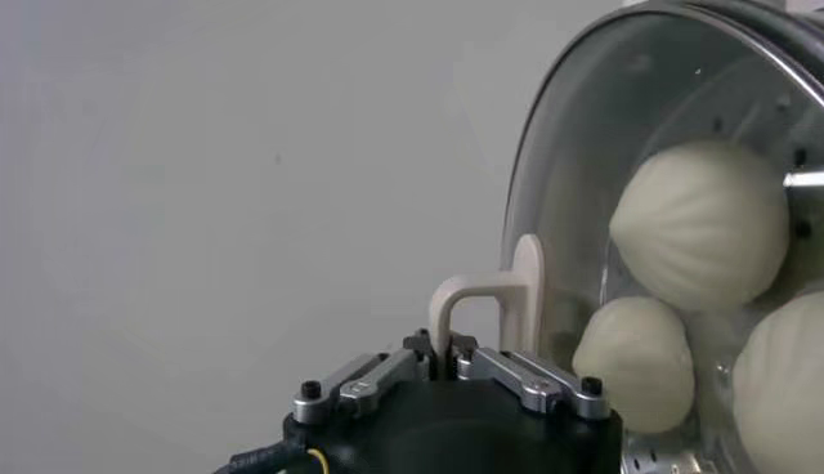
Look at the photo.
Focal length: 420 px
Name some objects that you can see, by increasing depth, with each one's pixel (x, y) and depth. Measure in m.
1. white steamed bun: [778, 376], 0.131 m
2. white steamed bun: [703, 226], 0.171 m
3. white steamed bun: [639, 349], 0.226 m

